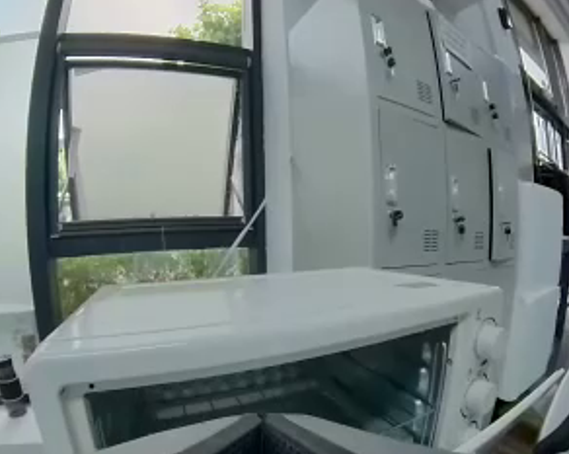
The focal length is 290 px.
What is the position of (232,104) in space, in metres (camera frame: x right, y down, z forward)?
(-0.243, -0.606, 1.403)

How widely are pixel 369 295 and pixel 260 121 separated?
1.202 meters

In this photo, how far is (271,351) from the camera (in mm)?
163

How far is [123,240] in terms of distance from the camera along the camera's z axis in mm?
1063

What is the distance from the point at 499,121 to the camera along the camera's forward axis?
1.065 meters

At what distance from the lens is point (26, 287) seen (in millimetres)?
896

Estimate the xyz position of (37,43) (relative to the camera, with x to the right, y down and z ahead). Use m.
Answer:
(-0.946, -0.777, 0.873)

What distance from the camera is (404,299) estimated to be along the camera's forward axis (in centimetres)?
24.5

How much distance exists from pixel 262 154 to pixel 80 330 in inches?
48.44

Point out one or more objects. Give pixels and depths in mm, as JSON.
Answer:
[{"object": "knobs", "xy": [480, 394], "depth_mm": 251}]

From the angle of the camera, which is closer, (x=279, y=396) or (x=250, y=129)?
(x=279, y=396)

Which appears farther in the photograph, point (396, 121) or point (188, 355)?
point (396, 121)

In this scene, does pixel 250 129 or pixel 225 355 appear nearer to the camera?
pixel 225 355

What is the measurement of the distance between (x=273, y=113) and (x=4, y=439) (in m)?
1.645

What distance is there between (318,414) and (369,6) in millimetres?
999

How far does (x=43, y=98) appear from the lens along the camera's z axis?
0.893m

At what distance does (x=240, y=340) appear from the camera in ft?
0.511

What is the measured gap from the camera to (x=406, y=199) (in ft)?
2.551
